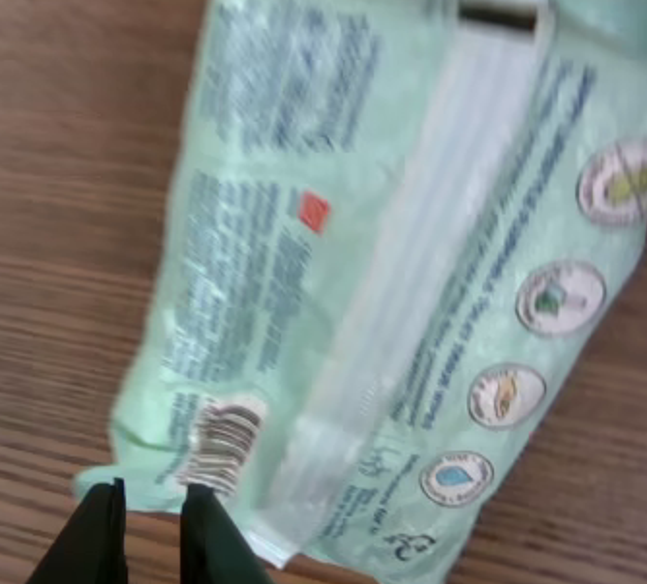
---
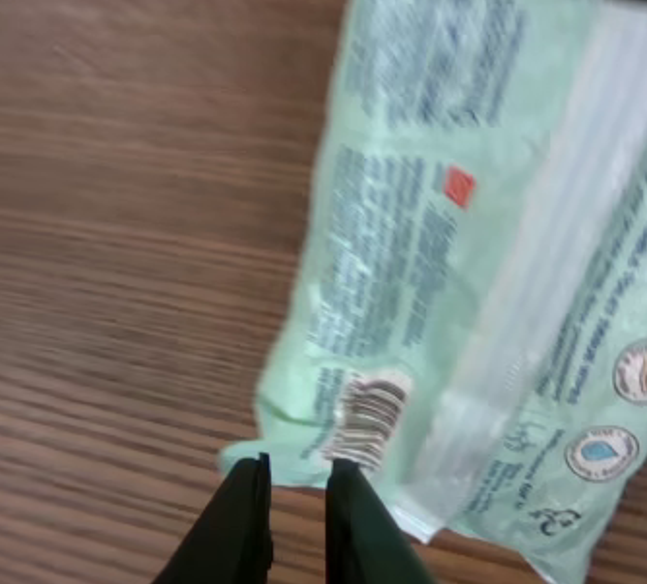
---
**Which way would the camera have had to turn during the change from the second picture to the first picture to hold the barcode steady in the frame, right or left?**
Left

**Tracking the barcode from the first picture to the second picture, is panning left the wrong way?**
Yes

